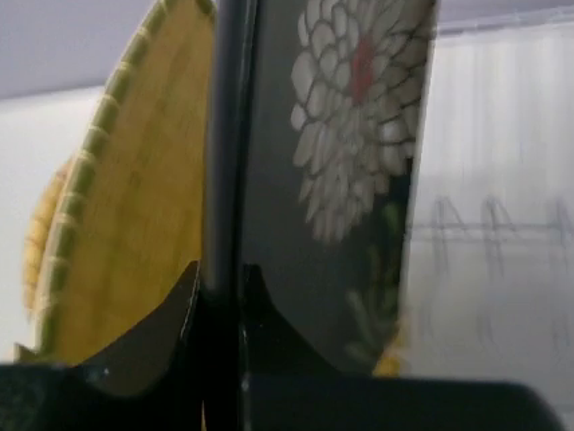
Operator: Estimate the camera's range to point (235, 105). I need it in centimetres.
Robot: 11.5cm.
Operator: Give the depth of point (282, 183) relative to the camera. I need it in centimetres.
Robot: 15.8cm.
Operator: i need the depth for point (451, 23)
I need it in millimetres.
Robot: 452mm.
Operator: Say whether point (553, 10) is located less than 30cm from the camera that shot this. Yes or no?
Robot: No.
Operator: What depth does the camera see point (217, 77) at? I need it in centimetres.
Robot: 11.4cm.
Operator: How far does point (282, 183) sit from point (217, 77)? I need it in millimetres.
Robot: 50mm.
